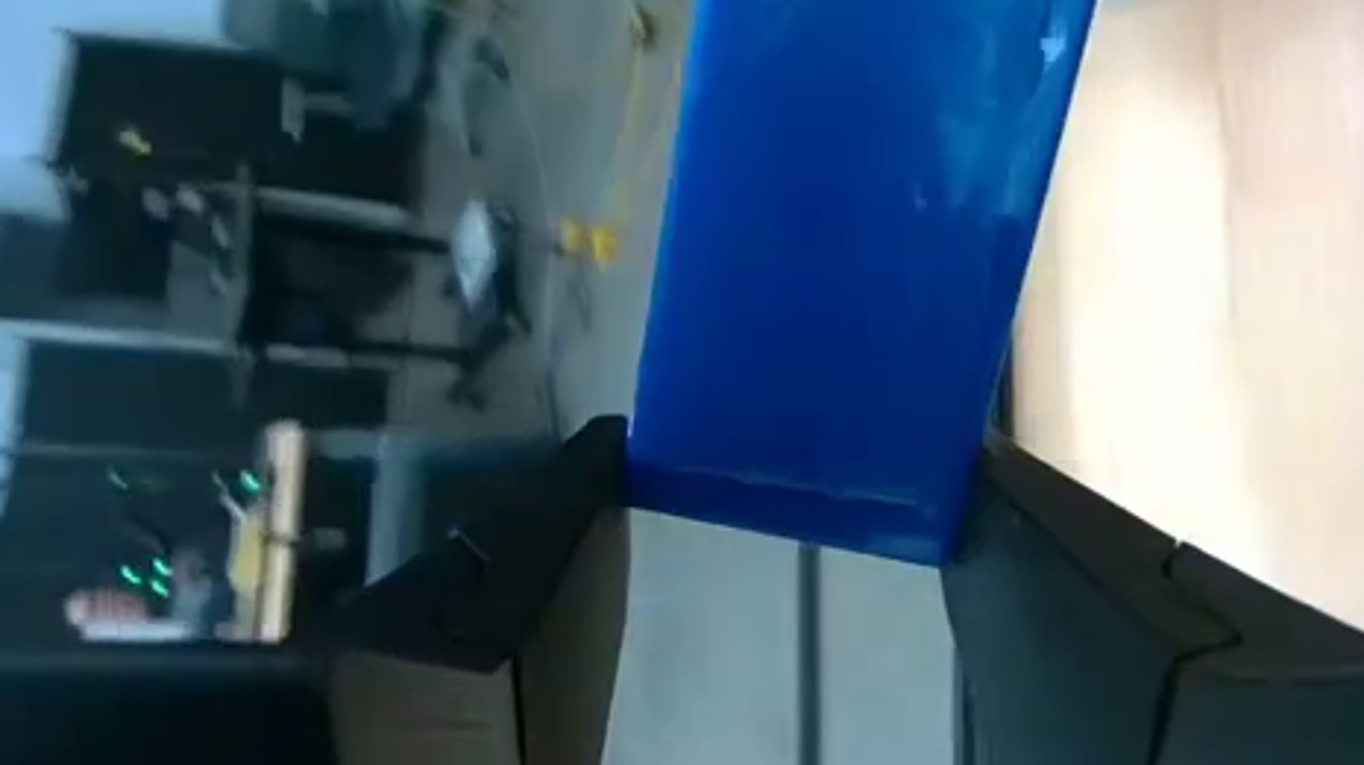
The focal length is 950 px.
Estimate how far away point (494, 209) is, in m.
3.614
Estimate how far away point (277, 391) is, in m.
3.558
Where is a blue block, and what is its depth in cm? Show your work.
Position in the image: (893, 21)
Endpoints: (673, 180), (1027, 251)
Size in the image = sqrt((1027 - 673)^2 + (251 - 180)^2) = 361 px
Physical size: about 3.3 cm
Depth = focal length * physical size / size in the image = 950 * 3.3 / 361 = 8.7 cm
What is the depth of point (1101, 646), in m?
0.066
